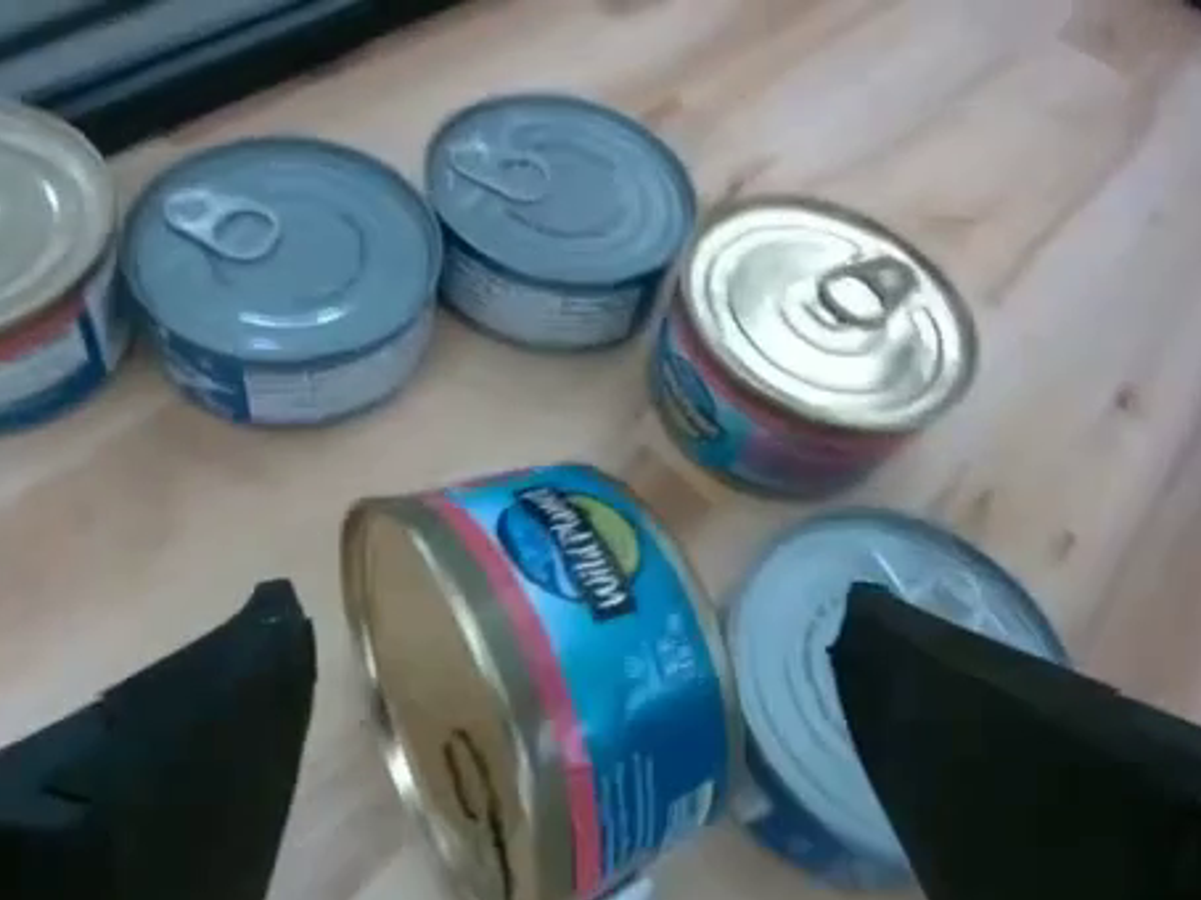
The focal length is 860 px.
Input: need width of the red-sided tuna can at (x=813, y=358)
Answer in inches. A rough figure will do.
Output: 3
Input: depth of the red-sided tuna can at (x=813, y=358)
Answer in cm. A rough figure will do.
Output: 23
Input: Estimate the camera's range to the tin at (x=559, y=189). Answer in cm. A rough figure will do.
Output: 27
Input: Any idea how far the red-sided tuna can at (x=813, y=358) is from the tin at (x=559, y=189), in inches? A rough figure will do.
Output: 4
